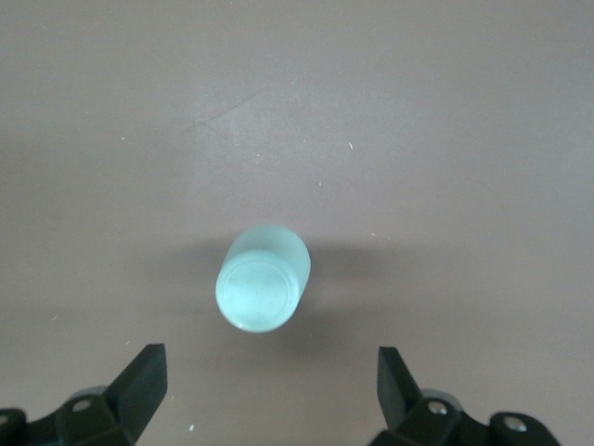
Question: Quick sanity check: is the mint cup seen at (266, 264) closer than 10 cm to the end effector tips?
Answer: yes

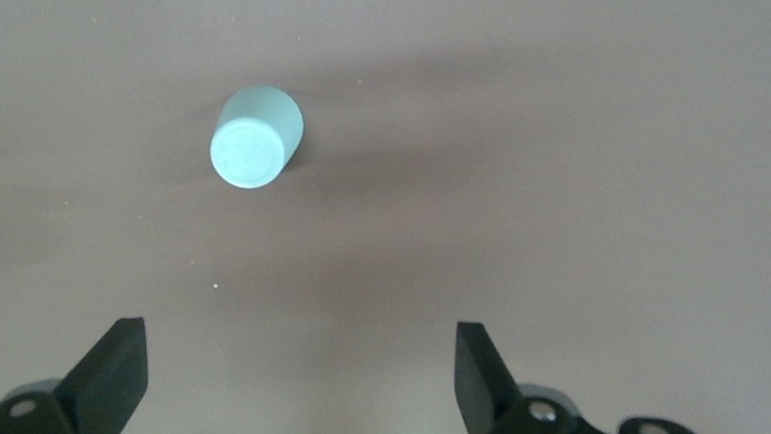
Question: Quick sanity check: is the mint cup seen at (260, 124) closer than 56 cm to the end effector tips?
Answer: yes

